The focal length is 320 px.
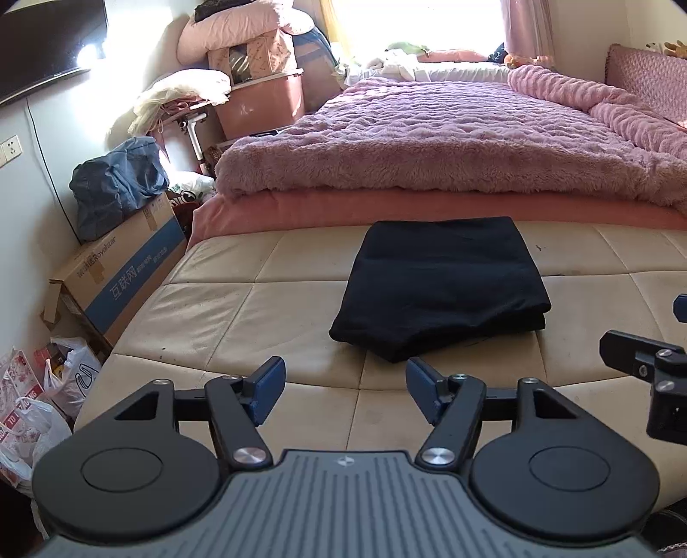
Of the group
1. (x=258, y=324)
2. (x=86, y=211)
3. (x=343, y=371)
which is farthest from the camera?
(x=86, y=211)

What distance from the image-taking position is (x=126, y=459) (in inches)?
1.92

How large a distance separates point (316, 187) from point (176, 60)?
5.714 feet

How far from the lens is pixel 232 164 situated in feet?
2.126

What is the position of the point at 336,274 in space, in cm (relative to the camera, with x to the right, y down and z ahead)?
(-1.4, -1.5, 48.1)

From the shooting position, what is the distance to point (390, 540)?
0.039 m

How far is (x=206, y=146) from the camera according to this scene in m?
1.680

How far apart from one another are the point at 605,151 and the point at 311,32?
2029 millimetres

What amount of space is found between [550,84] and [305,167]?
155.9 centimetres

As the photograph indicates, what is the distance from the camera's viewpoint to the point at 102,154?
1.066 meters

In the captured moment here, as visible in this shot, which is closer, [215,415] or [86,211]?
[215,415]

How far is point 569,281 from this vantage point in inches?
14.52

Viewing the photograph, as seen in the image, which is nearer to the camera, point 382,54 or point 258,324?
point 258,324

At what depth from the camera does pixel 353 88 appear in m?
1.755

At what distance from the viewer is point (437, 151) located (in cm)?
55.6

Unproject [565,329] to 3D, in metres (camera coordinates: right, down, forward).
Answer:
(0.262, 0.053, 0.315)

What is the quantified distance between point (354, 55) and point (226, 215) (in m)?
2.116

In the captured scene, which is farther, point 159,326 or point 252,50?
point 252,50

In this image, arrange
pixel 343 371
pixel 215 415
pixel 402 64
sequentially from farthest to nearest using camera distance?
pixel 402 64 → pixel 343 371 → pixel 215 415

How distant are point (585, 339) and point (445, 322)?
182 millimetres

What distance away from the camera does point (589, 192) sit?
0.503 meters

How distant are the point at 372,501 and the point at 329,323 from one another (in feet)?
1.175

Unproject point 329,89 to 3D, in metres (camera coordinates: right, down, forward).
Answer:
(-0.116, -1.381, 1.976)
